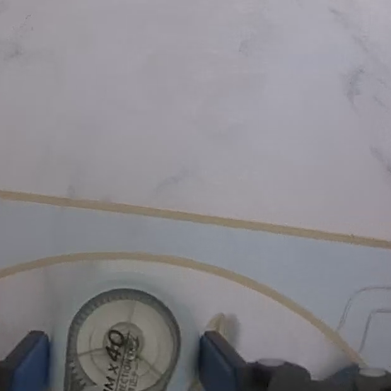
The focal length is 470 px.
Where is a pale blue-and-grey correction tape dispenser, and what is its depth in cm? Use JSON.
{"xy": [118, 364], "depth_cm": 12.7}
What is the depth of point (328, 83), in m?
0.229
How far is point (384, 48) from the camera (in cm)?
24.3
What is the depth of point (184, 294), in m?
0.182
